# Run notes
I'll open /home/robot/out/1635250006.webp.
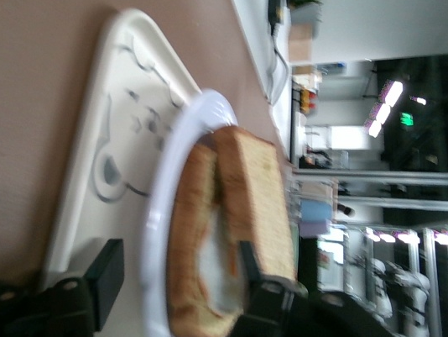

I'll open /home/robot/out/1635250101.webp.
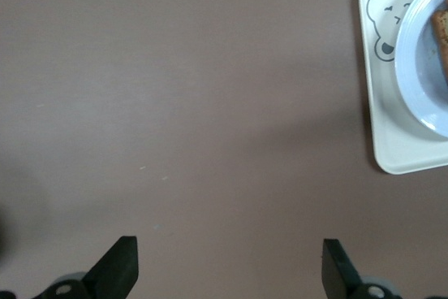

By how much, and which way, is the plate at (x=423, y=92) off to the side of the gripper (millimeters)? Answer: 233 millimeters to the right
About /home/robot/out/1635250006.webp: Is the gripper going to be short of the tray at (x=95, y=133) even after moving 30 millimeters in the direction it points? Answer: No
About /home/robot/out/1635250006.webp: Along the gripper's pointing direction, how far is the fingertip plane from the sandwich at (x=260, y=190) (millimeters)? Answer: 61 millimeters
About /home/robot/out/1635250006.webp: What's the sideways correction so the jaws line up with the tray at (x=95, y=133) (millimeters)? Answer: 44 millimeters to the left
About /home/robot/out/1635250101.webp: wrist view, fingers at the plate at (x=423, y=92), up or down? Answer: Up
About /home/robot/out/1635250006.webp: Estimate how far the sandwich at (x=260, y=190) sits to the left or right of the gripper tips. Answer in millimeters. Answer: 52 millimeters to the right
